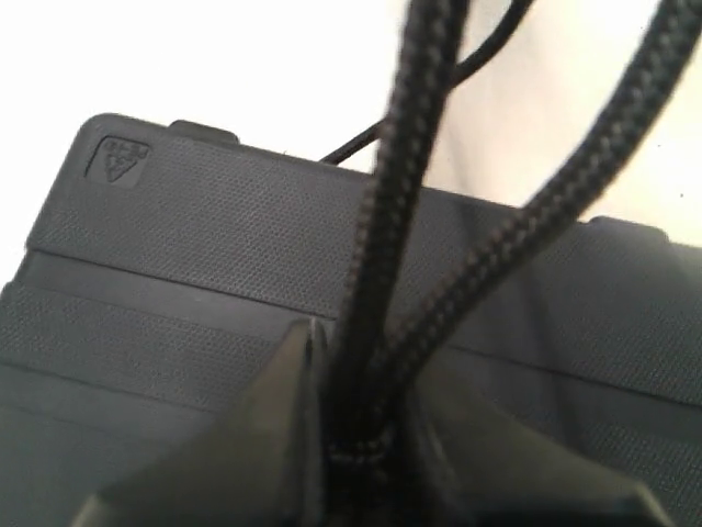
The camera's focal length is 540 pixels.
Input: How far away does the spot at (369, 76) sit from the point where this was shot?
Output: 11.7 in.
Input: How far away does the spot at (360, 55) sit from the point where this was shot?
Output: 11.9 in.
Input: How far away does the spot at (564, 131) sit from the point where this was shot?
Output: 11.2 in.
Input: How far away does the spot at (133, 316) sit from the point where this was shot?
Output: 7.5 in.
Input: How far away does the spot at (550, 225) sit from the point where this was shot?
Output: 3.1 in.
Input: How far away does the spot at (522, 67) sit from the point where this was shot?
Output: 11.7 in.
